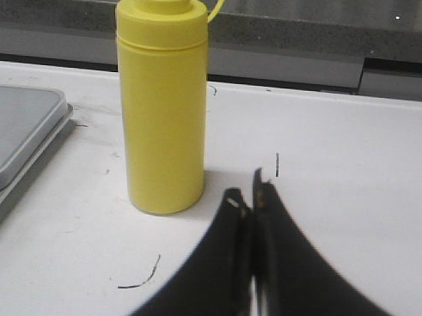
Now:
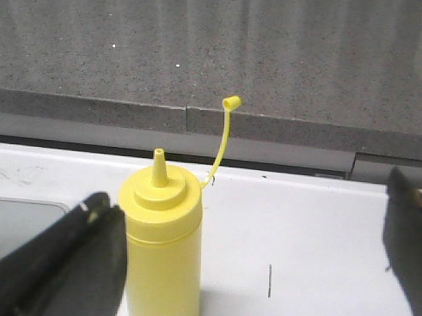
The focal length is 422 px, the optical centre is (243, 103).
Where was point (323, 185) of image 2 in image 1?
[330, 97]
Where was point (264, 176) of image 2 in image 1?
[268, 90]
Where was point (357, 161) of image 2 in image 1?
[365, 74]
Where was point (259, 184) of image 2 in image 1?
[264, 95]
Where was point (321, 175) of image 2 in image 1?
[327, 91]
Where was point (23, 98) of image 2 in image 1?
[17, 2]
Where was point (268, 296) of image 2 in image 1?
[276, 176]
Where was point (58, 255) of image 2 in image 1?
on the gripper
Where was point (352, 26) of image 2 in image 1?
out of view
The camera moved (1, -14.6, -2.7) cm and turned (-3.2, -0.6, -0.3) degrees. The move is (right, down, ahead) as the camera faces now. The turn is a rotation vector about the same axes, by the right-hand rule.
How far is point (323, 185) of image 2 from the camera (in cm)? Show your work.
Match in image 1: (330, 97)
Lens distortion: small
Without the rotation = (330, 97) rotated by (3.2, 0.6, 0.3) degrees = (335, 74)
Shift in y = 74 - 185 = -111 px
Pixels from centre = 74 - 103 = -29 px
Depth = (focal length * move down - pixels from centre * move ahead) / shift = (422 * (-14.6) - (-29) * (-2.7)) / (-111) = (-6161.2 - 78.3) / (-111) = -6239.5 / (-111) = 56.2 cm
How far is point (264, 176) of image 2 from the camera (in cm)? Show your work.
Match in image 1: (268, 90)
Lens distortion: small
Without the rotation = (268, 90) rotated by (3.2, 0.6, 0.3) degrees = (273, 66)
Shift in y = 66 - 176 = -110 px
Pixels from centre = 66 - 103 = -37 px
Depth = (focal length * move down - pixels from centre * move ahead) / shift = (422 * (-14.6) - (-37) * (-2.7)) / (-110) = (-6161.2 - 99.9) / (-110) = -6261.1 / (-110) = 56.9 cm
